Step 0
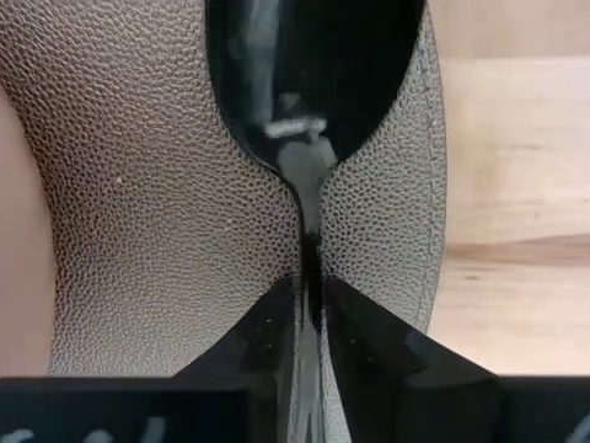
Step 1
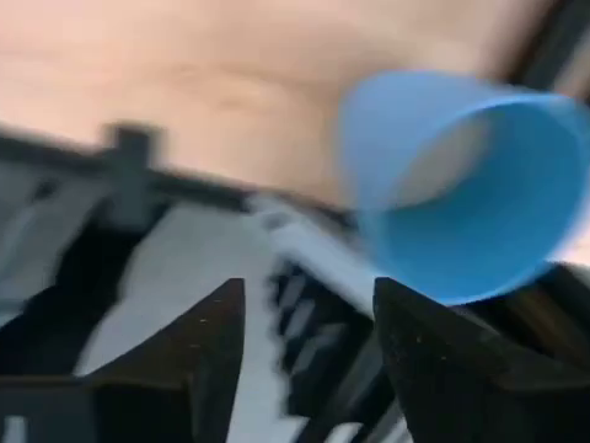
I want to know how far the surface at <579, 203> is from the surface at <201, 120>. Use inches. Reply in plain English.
The actual distance between the surface at <579, 203> and the surface at <201, 120> is close to 6.3 in.
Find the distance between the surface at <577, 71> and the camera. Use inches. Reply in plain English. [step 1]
The depth of the surface at <577, 71> is 7.7 in.
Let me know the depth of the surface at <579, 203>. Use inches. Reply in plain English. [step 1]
The range from the camera to the surface at <579, 203> is 5.1 in.
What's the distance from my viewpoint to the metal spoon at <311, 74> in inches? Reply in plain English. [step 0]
Relative to the camera, the metal spoon at <311, 74> sits at a depth of 3.4 in.
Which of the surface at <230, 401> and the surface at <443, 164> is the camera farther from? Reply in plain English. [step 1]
From the camera's viewpoint, the farther of the surface at <230, 401> and the surface at <443, 164> is the surface at <443, 164>.
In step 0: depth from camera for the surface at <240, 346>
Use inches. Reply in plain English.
The depth of the surface at <240, 346> is 2.6 in.
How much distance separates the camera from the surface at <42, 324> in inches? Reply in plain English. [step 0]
The distance between the camera and the surface at <42, 324> comes out to 4.1 in.
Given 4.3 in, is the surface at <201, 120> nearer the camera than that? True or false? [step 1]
false
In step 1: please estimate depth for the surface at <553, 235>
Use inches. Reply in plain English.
Looking through the camera, the surface at <553, 235> is about 5.4 in away.
